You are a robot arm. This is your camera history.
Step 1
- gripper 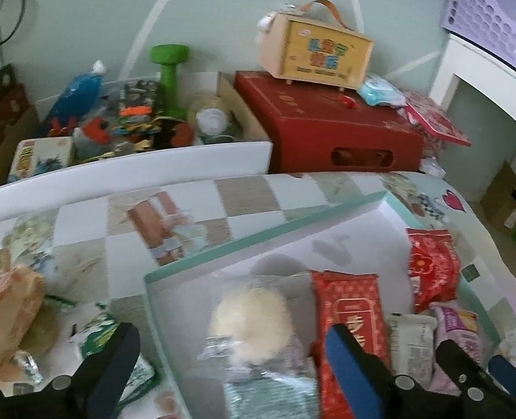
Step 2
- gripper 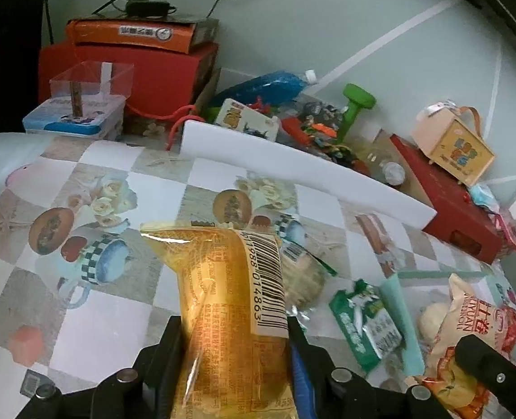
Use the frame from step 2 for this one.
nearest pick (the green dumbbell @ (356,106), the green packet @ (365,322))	the green packet
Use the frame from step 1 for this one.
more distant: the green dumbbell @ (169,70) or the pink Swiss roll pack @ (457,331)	the green dumbbell
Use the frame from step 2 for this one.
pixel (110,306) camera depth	17 cm
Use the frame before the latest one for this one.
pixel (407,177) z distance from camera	41 cm
